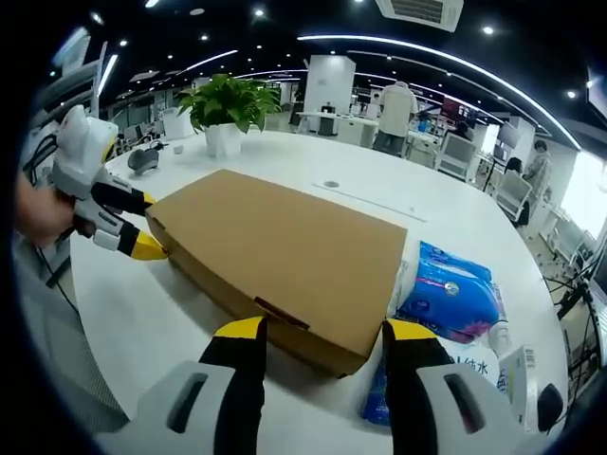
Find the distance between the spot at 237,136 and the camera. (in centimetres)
About 62.8 cm from the camera.
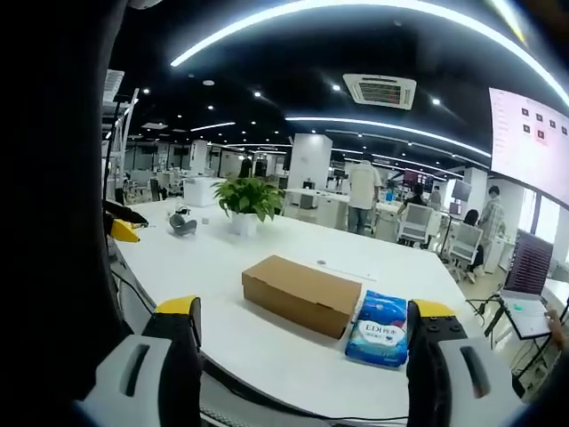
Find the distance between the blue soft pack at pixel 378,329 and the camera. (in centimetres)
About 34.3 cm from the camera.
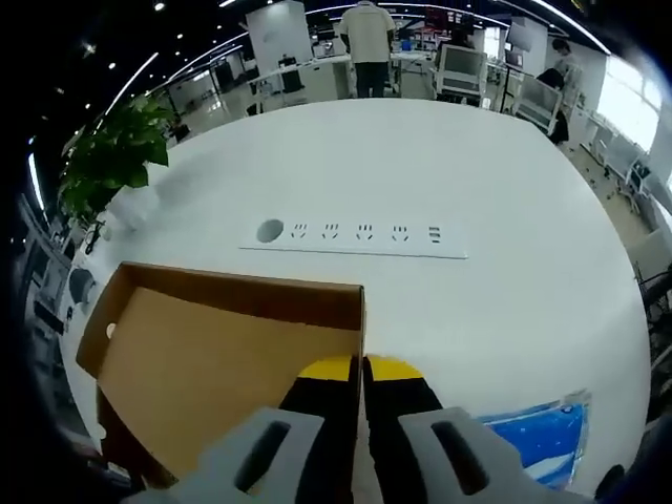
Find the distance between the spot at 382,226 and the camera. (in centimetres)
About 26.8 cm from the camera.
